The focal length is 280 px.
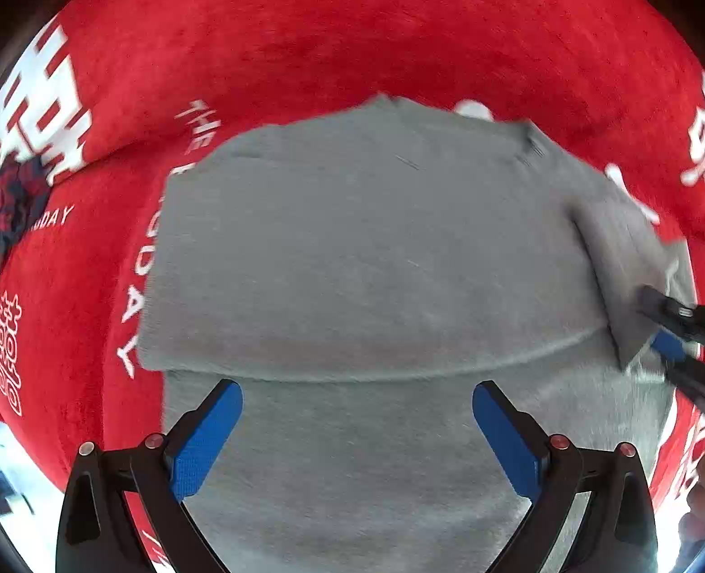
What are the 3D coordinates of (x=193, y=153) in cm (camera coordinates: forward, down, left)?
(22.3, -13.6, 16.0)

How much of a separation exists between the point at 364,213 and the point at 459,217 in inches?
2.48

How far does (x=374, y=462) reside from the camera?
12.5 centimetres

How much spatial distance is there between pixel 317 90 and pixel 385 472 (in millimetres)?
283

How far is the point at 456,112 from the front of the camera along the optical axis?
205mm

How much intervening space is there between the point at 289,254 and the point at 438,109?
0.185 m

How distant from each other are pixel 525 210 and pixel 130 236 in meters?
0.349

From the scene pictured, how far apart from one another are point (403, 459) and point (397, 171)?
0.182 metres

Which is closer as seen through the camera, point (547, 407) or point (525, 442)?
point (525, 442)

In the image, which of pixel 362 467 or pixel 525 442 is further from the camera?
pixel 362 467

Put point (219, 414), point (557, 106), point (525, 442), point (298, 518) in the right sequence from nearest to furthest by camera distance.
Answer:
point (525, 442) → point (219, 414) → point (298, 518) → point (557, 106)

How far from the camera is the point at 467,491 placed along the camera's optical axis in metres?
0.116

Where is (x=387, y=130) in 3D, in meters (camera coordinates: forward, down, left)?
(0.194, -0.123, -0.027)

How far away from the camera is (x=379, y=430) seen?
0.430 feet

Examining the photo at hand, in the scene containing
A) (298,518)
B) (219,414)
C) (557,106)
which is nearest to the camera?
(219,414)

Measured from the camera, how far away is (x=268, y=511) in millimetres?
115

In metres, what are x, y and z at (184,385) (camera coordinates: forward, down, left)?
(0.136, 0.058, 0.101)

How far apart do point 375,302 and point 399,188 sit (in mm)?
82

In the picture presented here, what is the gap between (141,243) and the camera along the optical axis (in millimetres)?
197

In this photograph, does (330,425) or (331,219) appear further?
(331,219)

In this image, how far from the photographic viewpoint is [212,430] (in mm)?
79

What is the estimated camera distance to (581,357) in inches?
5.38

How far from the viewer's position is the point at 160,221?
0.562 ft
